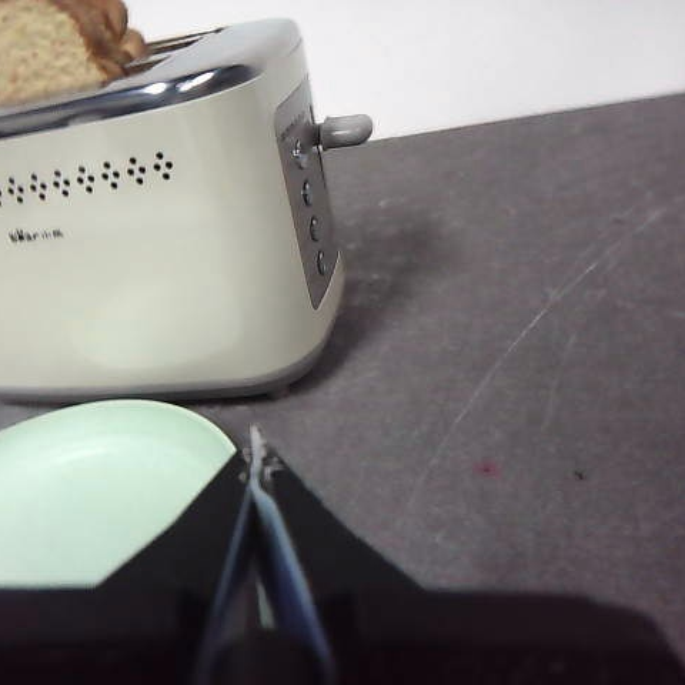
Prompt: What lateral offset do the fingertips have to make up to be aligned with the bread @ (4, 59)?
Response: 5.0 inches left.

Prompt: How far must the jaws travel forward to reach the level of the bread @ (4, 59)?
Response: Roughly 9.6 inches.

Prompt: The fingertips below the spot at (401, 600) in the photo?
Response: No.

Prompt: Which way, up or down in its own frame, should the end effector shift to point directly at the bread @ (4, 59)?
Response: Up.

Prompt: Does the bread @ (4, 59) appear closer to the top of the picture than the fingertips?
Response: Yes.

